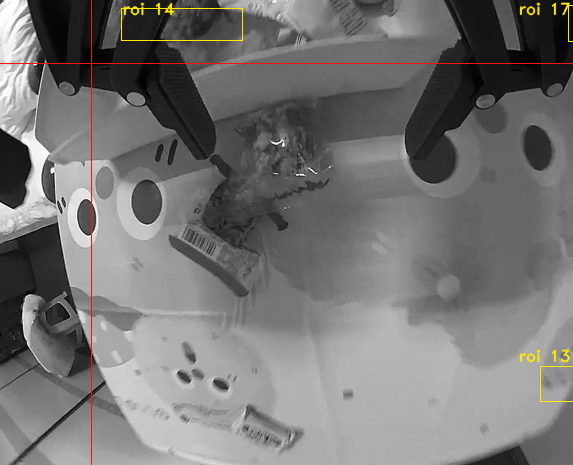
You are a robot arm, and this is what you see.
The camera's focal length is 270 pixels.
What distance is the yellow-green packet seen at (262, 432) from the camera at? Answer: 0.228 m
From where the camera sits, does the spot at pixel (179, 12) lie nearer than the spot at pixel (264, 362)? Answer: yes
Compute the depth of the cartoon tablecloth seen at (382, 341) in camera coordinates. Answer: 0.206 m
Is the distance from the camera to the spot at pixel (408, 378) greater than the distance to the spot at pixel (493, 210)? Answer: yes
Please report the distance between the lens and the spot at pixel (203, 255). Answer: 0.224 m
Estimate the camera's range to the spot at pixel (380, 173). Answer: 0.187 m
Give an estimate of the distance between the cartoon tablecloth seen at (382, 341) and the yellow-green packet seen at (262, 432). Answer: 0.160 m
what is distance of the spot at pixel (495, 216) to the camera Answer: 0.173 m
